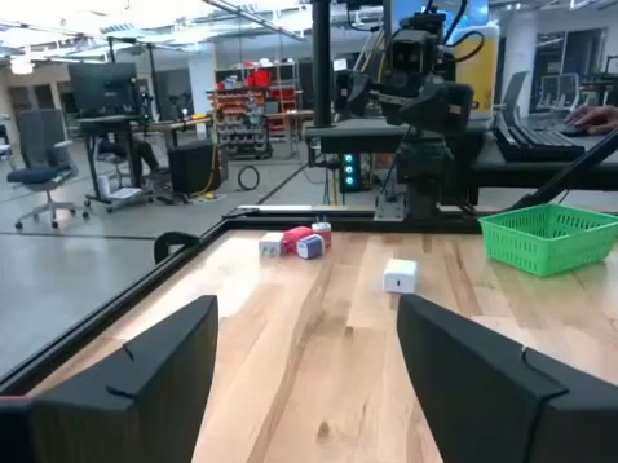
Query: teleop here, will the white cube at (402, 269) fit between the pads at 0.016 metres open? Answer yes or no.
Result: No
